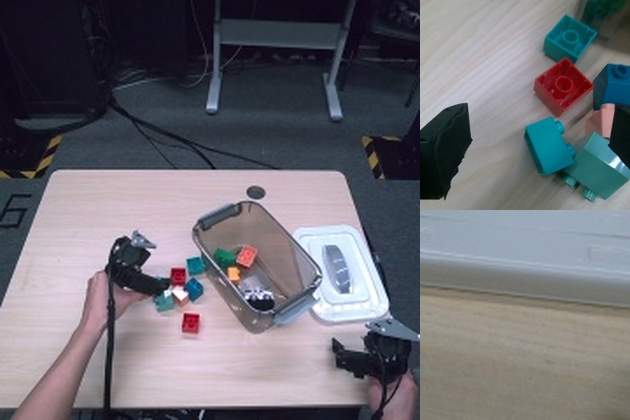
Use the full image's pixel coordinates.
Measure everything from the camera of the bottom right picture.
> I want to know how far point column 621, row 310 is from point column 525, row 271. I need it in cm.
The distance of point column 621, row 310 from point column 525, row 271 is about 2.9 centimetres.
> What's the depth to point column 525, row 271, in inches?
The depth of point column 525, row 271 is 4.4 inches.
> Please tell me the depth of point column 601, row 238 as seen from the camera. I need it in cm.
The camera is separated from point column 601, row 238 by 12.0 centimetres.
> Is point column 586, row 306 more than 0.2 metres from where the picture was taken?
no
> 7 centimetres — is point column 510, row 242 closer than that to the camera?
no
